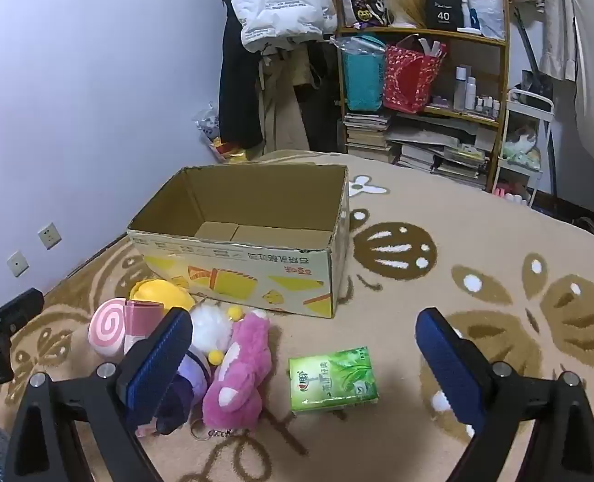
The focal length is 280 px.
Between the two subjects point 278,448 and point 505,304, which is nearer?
point 278,448

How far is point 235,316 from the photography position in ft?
0.948

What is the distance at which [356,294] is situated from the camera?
12.88 inches

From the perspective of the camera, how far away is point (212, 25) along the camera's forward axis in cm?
104.5

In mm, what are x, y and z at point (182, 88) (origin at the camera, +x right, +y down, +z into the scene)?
(-538, -705, 1097)

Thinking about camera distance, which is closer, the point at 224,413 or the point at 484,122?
the point at 224,413

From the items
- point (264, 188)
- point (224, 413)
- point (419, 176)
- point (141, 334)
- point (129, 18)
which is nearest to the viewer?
point (224, 413)

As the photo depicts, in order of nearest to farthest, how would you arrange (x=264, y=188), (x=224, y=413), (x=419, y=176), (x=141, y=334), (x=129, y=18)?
1. (x=224, y=413)
2. (x=141, y=334)
3. (x=264, y=188)
4. (x=419, y=176)
5. (x=129, y=18)

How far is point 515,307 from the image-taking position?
264 millimetres

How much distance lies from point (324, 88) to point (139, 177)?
3.127ft

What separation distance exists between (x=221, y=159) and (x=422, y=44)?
1013mm

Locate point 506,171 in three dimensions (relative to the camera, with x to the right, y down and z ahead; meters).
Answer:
(0.902, -0.292, 0.947)

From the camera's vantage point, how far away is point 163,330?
87 millimetres

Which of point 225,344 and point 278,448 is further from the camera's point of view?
point 225,344

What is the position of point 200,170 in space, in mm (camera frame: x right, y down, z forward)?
(-140, -101, 384)

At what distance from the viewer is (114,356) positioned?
0.237m

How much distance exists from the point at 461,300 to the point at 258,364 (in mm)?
240

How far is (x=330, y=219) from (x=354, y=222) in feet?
0.176

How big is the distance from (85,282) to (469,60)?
1461 mm

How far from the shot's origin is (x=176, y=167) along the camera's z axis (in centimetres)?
125.2

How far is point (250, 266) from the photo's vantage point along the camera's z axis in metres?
0.270

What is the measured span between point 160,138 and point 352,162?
3.135 ft

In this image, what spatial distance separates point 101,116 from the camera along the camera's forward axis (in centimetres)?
87.0
